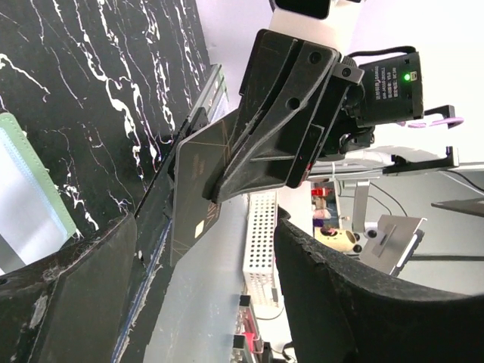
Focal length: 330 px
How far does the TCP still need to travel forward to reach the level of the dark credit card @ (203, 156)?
0.034 meters in the pointing direction.

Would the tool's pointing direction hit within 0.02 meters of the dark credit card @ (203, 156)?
Yes.

